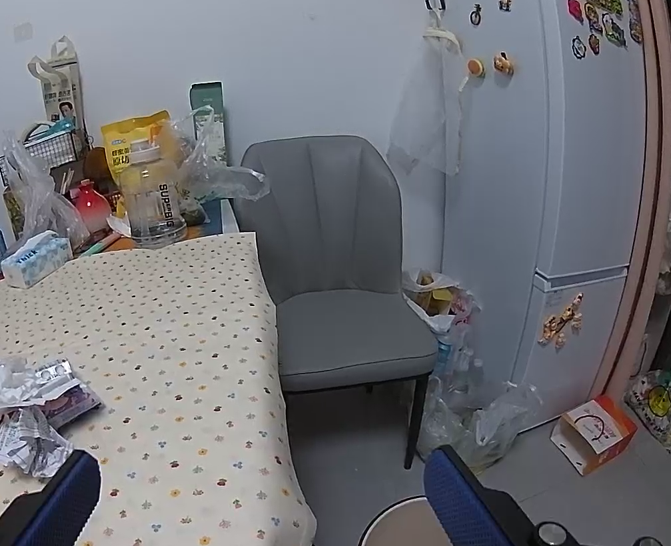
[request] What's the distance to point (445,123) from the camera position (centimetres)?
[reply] 124.7
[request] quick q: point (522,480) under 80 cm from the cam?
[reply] No.
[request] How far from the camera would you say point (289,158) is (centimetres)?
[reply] 119.1
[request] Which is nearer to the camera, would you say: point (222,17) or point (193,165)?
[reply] point (193,165)
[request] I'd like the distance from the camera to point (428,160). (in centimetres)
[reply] 131.3
